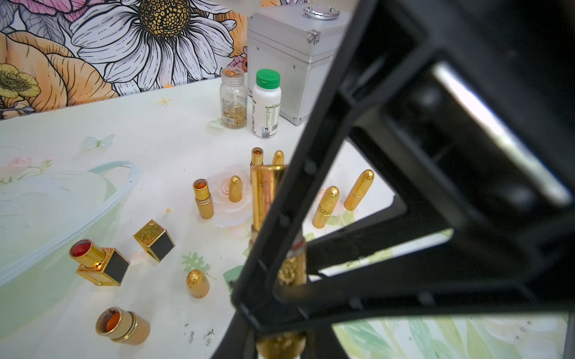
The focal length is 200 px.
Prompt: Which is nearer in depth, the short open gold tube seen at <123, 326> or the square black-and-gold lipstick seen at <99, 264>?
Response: The short open gold tube.

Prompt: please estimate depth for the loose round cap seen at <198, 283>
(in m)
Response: Around 0.196 m.

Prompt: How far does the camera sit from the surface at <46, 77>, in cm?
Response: Around 37.6 cm.

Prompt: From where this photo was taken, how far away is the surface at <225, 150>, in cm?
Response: Around 36.4 cm.

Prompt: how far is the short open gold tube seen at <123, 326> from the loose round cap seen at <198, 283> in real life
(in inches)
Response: Around 2.3 in.

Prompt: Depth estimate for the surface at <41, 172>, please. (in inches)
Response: Around 11.4 in.

